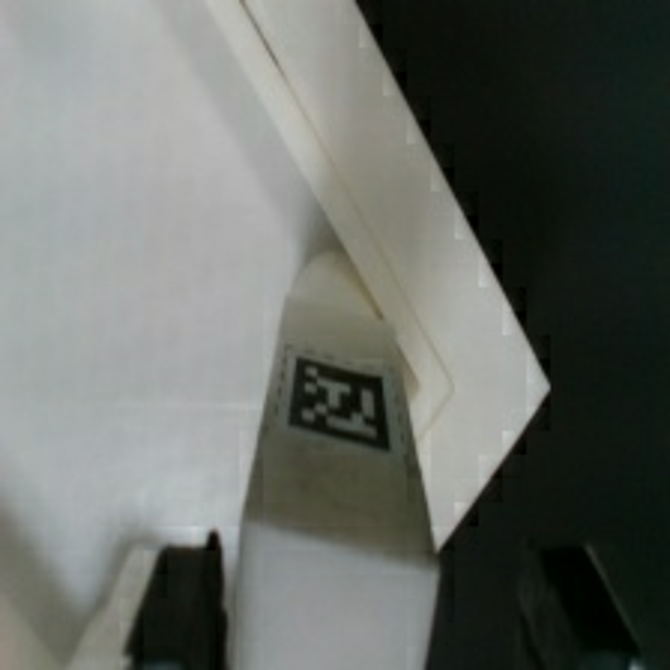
Need depth of the point at (435, 501) from the camera.
14.4 cm
Need depth of the point at (34, 109) from the camera.
14.9 cm
Need depth of the point at (399, 542) from the camera.
7.3 cm
Need depth of the point at (270, 572) from the camera.
7.0 cm
